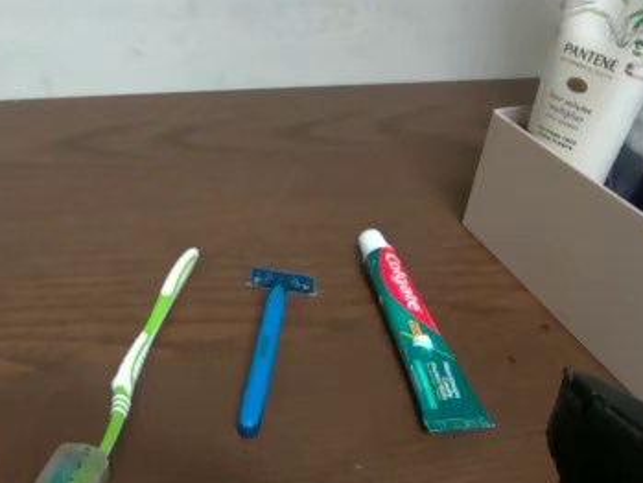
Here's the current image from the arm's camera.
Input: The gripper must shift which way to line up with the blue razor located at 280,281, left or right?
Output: Right
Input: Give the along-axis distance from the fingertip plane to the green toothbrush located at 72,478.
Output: About 3.9 in
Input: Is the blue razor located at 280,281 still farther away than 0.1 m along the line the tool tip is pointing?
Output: Yes
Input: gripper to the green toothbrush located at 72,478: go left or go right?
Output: Left
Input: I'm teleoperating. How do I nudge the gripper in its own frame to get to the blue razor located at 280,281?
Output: Right by 0.6 in, then down by 5.3 in, then forward by 9.2 in
